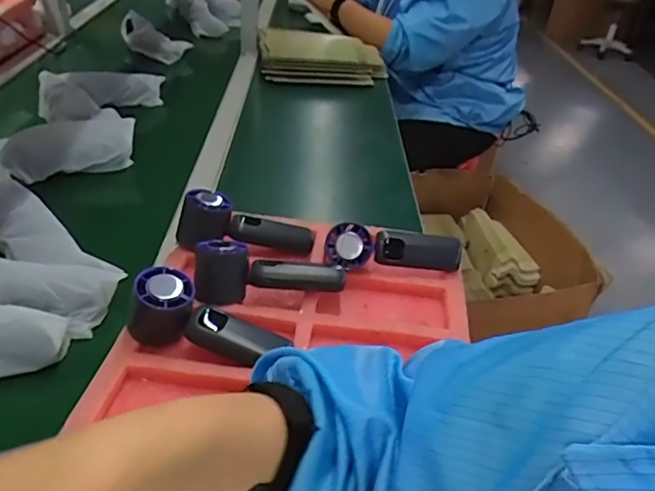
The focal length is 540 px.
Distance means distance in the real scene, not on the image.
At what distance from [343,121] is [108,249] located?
0.51 meters

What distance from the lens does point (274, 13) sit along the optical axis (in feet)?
5.67

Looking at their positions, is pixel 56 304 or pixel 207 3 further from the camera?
pixel 207 3

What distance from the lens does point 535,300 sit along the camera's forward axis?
105.8 cm

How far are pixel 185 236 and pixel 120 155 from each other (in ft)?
0.85

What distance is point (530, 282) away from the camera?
4.385ft

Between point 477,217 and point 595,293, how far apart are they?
17.27 inches

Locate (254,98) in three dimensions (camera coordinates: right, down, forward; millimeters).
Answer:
(-152, -307, 1140)

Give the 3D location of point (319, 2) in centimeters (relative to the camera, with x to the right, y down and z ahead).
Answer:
(-1.8, -59.5, 132.9)

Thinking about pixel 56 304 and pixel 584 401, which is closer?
pixel 584 401

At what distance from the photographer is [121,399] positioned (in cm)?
46.9

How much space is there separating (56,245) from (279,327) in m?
0.27

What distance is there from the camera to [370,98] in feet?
3.57

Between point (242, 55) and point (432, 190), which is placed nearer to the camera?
point (242, 55)

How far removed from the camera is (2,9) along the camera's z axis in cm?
106.2

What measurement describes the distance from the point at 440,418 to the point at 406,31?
3.827ft

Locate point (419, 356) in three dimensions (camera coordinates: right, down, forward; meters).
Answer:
(0.072, 0.086, 0.419)

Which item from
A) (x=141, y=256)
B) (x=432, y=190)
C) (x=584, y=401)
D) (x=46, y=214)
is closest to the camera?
(x=584, y=401)

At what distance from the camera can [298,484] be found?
12.85 inches

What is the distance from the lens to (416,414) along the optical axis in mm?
320

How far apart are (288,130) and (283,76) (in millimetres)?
113

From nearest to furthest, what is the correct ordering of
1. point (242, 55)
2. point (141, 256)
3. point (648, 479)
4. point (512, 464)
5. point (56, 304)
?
1. point (648, 479)
2. point (512, 464)
3. point (56, 304)
4. point (141, 256)
5. point (242, 55)

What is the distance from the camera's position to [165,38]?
1169 mm
